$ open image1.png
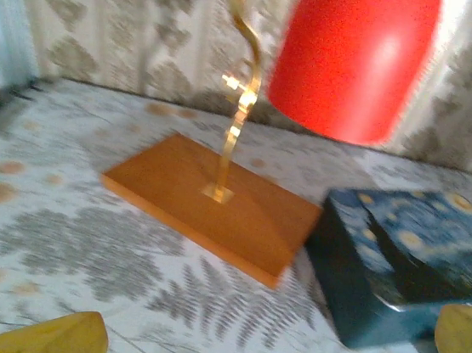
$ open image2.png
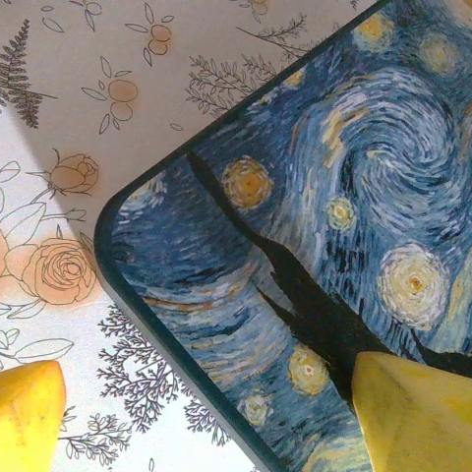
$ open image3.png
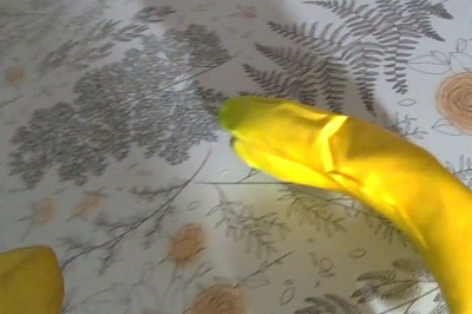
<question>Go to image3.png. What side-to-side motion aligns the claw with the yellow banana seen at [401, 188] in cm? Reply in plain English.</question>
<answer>The left/right displacement of the yellow banana seen at [401, 188] relative to the tool tip is 4.4 centimetres right.</answer>
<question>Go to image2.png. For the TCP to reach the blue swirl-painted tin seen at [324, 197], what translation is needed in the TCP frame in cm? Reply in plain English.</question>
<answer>The move that takes the tool tip to the blue swirl-painted tin seen at [324, 197], in its own frame, is 3.1 centimetres right, 3.7 centimetres up and 2.6 centimetres forward.</answer>
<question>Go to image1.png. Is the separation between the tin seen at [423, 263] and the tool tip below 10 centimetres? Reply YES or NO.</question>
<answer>NO</answer>
